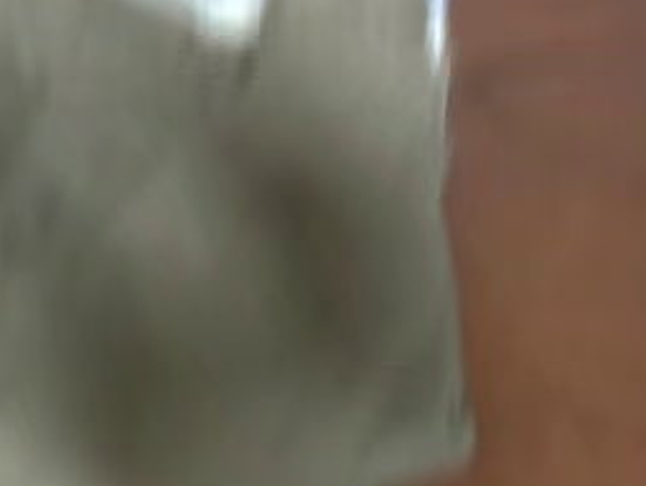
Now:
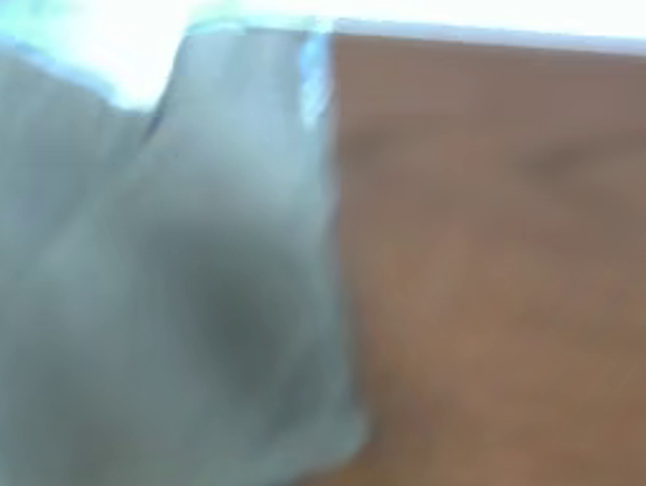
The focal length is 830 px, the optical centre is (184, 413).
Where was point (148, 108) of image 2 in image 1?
[239, 45]
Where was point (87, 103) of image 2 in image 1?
[168, 38]
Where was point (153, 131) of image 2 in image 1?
[245, 73]
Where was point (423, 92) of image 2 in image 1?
[552, 22]
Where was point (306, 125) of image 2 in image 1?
[426, 70]
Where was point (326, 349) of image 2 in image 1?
[440, 342]
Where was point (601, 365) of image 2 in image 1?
out of view
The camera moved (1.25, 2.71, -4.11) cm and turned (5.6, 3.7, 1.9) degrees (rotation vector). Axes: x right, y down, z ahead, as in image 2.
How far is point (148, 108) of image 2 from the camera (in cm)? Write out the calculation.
Match in image 1: (239, 45)
Lens distortion: small
With the camera's turn undone = (239, 45) rotated by (-5.6, -3.7, -1.9) degrees = (174, 138)
Parallax in y = 138 - 108 = 30 px
Pixels from centre = 138 - 413 = -275 px
Depth = (focal length * move down - pixels from centre * move ahead) / parallax = (830 * 2.71 - (-275) * (-4.11)) / 30 = (2249.3 - 1130.25) / 30 = 1119.05 / 30 = 37.3 cm
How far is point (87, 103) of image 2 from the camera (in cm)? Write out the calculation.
Match in image 1: (168, 38)
Lens distortion: small
With the camera's turn undone = (168, 38) rotated by (-5.6, -3.7, -1.9) degrees = (105, 132)
Parallax in y = 132 - 103 = 29 px
Pixels from centre = 132 - 413 = -281 px
Depth = (focal length * move down - pixels from centre * move ahead) / parallax = (830 * 2.71 - (-281) * (-4.11)) / 29 = (2249.3 - 1154.91) / 29 = 1094.39 / 29 = 37.7 cm
